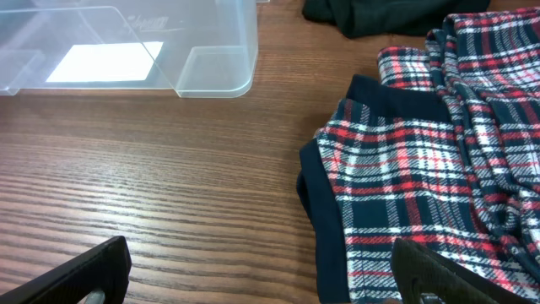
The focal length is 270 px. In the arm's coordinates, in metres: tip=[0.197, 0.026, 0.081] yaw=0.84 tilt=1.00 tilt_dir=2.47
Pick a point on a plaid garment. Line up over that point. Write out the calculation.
Plaid garment: pixel (434, 181)
Spot straight below the gripper: (280, 285)
Offset right in the image ≈ 0.099 m
Offset up in the image ≈ 0.055 m
Image right, in the arm's axes = (cos(yaw), sin(yaw)) = (cos(0.84), sin(0.84)) = (0.667, 0.745)
Image up, in the arm's axes = (-sin(yaw), cos(yaw)) = (-0.745, 0.667)
Move = offset right * image right + offset up * image up = 0.099 * (0.667, 0.745) + 0.055 * (-0.745, 0.667) = (0.025, 0.110) m
Target = tip + move = (0.197, 0.026) + (0.025, 0.110) = (0.222, 0.136) m
Length of the move = sqrt(0.025^2 + 0.110^2) = 0.113 m
Already lined up (within 0.02 m)? 0.113 >= 0.02, so no
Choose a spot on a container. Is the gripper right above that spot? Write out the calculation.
Container: pixel (179, 45)
Spot straight below the gripper: (280, 285)
Offset right in the image ≈ -0.075 m
Offset up in the image ≈ 0.164 m
Image right, in the arm's axes = (cos(yaw), sin(yaw)) = (cos(0.84), sin(0.84)) = (0.667, 0.745)
Image up, in the arm's axes = (-sin(yaw), cos(yaw)) = (-0.745, 0.667)
Move = offset right * image right + offset up * image up = -0.075 * (0.667, 0.745) + 0.164 * (-0.745, 0.667) = (-0.172, 0.054) m
Target = tip + move = (0.197, 0.026) + (-0.172, 0.054) = (0.025, 0.080) m
Length of the move = sqrt((-0.172)^2 + 0.054^2) = 0.180 m
Lined up (within 0.02 m)? 0.180 >= 0.02, so no
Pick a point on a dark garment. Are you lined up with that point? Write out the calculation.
Dark garment: pixel (363, 17)
Spot straight below the gripper: (280, 285)
Offset right in the image ≈ 0.092 m
Offset up in the image ≈ 0.250 m
Image right, in the arm's axes = (cos(yaw), sin(yaw)) = (cos(0.84), sin(0.84)) = (0.667, 0.745)
Image up, in the arm's axes = (-sin(yaw), cos(yaw)) = (-0.745, 0.667)
Move = offset right * image right + offset up * image up = 0.092 * (0.667, 0.745) + 0.250 * (-0.745, 0.667) = (-0.125, 0.235) m
Target = tip + move = (0.197, 0.026) + (-0.125, 0.235) = (0.072, 0.261) m
Length of the move = sqrt((-0.125)^2 + 0.235^2) = 0.266 m
Lined up (within 0.02 m)? 0.266 >= 0.02, so no
